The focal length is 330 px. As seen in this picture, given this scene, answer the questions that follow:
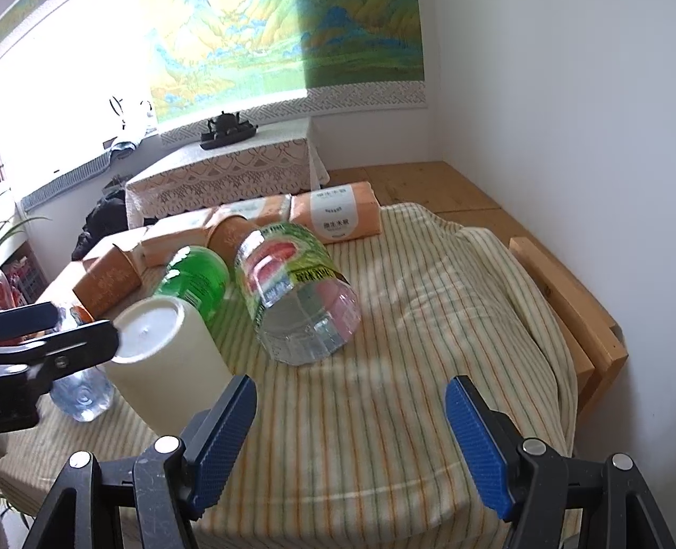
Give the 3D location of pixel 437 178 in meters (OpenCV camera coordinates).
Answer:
(0.483, -0.478, 1.519)

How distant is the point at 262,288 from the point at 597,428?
101.1 cm

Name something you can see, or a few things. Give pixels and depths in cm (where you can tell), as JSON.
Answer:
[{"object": "wooden table", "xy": [582, 307], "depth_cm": 29.3}, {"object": "striped yellow cloth", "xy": [433, 297], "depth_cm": 30.2}, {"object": "green-and-gold landscape scroll", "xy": [285, 15], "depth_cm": 126.3}, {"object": "small dark ornament", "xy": [229, 129], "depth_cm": 120.1}, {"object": "lace-covered low stand", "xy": [237, 169]}]

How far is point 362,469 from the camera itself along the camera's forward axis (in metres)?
0.180

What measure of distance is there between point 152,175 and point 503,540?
1.297 m

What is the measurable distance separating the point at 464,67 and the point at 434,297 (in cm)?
140.6

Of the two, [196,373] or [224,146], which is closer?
[196,373]

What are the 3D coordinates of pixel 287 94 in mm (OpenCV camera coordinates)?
(-270, -941, 1520)

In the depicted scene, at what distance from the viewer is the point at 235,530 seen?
14.8 cm

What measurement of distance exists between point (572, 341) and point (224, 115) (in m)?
1.379

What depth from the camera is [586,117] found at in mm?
593

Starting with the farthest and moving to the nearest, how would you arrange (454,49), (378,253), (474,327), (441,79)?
1. (441,79)
2. (454,49)
3. (378,253)
4. (474,327)

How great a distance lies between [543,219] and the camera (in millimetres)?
915

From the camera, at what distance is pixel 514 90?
88.9cm

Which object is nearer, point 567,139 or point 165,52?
point 567,139

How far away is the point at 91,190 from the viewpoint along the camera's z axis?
163.5 cm

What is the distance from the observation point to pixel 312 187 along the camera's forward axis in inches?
42.13

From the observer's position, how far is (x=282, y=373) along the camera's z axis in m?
0.255
